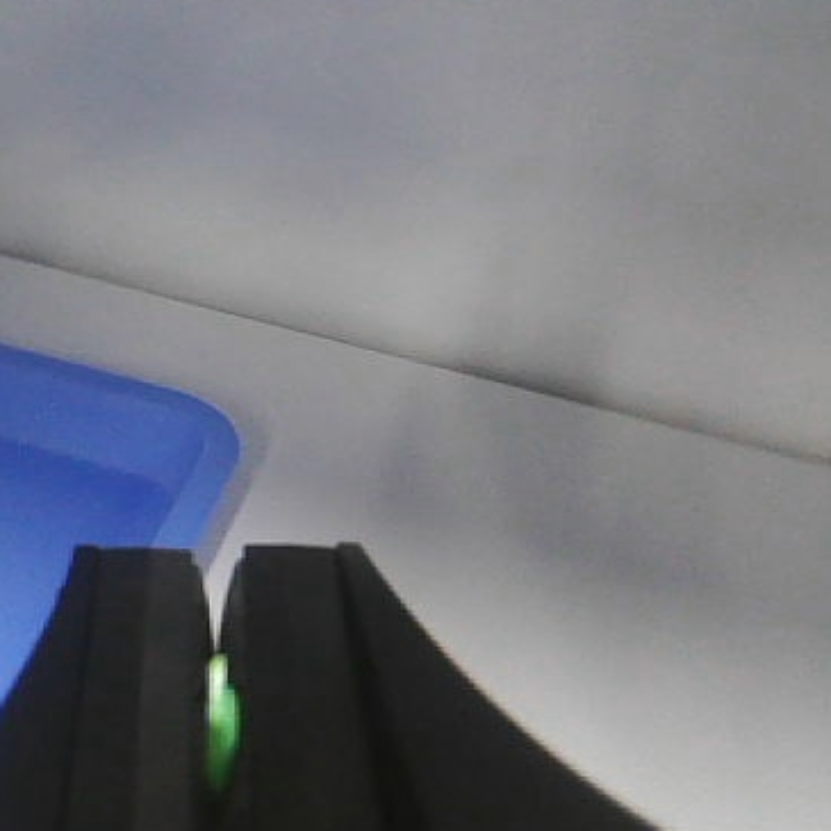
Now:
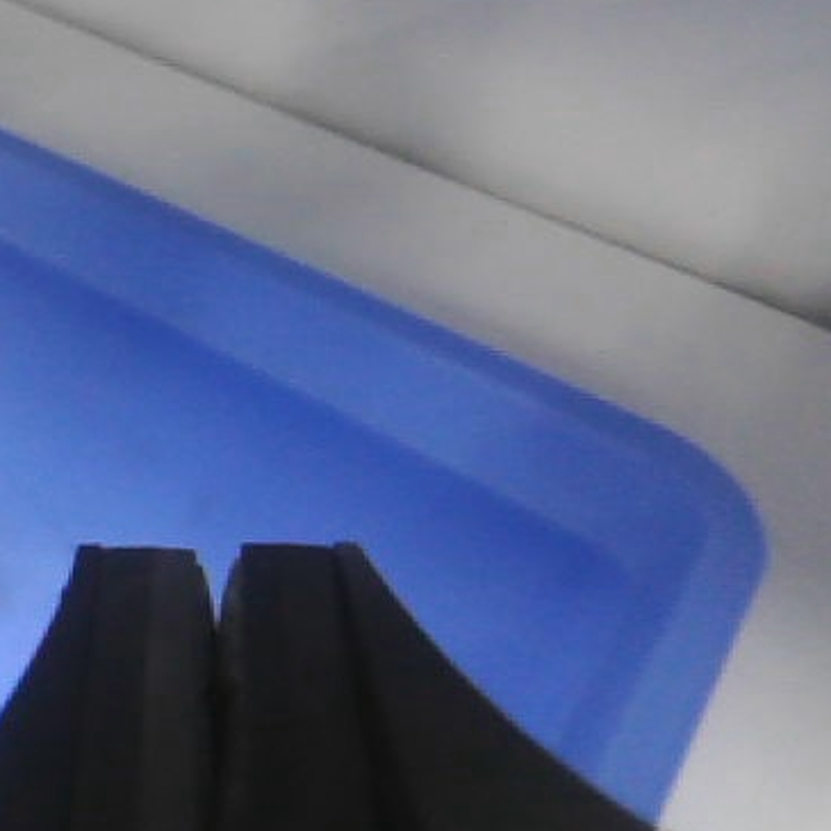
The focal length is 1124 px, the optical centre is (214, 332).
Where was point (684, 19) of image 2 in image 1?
[174, 126]
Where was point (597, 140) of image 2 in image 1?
[138, 216]
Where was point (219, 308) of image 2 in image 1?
out of view
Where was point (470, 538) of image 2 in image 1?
[59, 490]
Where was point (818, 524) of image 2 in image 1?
[294, 446]
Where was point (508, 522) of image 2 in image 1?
[86, 476]
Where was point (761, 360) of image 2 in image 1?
[264, 353]
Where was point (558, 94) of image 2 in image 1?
[105, 187]
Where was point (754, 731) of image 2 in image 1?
hidden
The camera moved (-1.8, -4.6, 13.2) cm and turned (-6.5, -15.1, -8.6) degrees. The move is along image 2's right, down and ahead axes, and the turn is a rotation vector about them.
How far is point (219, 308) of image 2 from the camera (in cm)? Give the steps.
Same point in image 1: out of view, so can't triangulate
Depth ≈ 35.9 cm
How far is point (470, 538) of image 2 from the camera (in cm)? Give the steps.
Same point in image 1: (59, 490)
Lens distortion: small
Corrected for the turn = (59, 490) rotated by (6.5, 15.1, 8.6) degrees = (344, 358)
Disparity in y = 358 − 538 = -180 px
Pixels from centre = 358 − 332 = 26 px
Depth = (focal length × move down − pixels from centre × move ahead) / disparity = (1124 × (-4.6) − 26 × 13.2) / (-180) = (-5170.4 − 343.2) / (-180) = -5513.6 / (-180) = 30.6 cm
